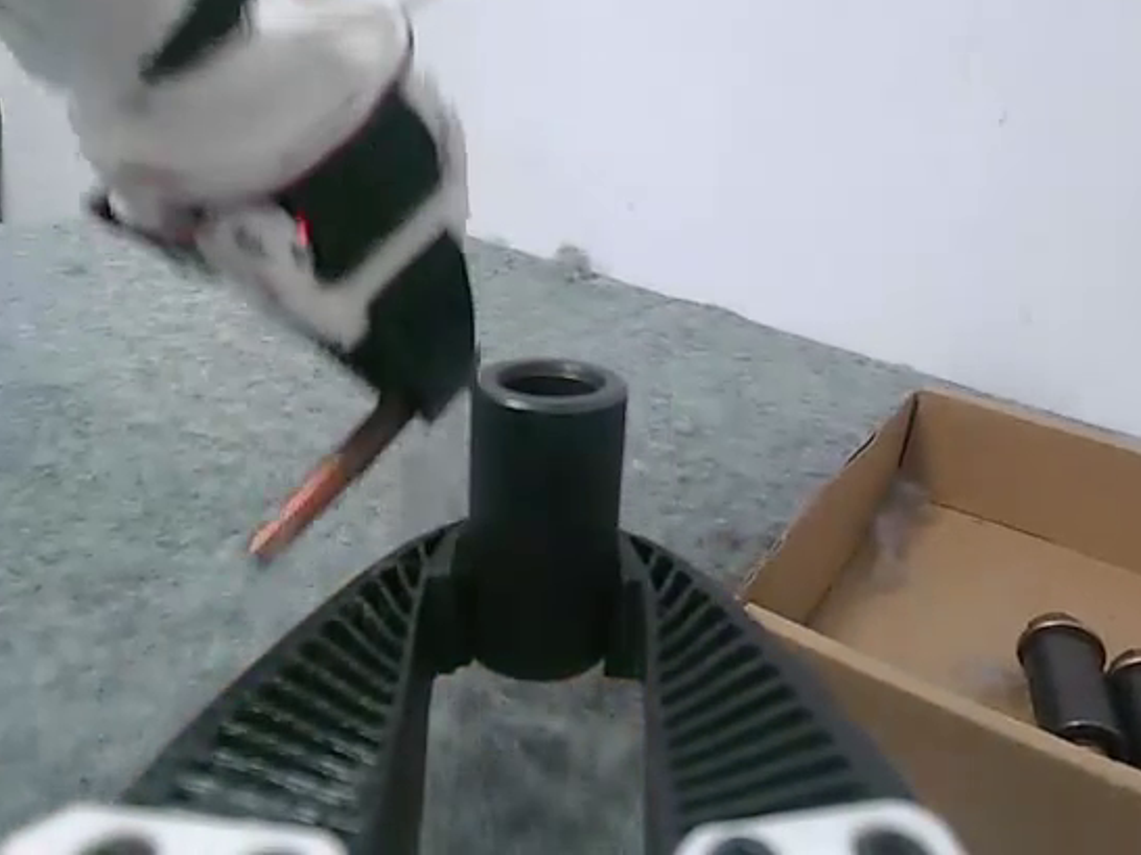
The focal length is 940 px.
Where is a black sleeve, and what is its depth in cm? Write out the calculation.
Position in the image: (544, 481)
Edges: (536, 678), (550, 358)
Size in pixels = √((550 − 536)² + (678 − 358)²) = 320 px
Physical size ≈ 3.9 cm
Depth = focal length × physical size / size in pixels = 940 × 3.9 / 320 = 11.5 cm
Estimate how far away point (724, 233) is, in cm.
50.2
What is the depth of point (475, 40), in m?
0.560
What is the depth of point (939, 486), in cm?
34.5
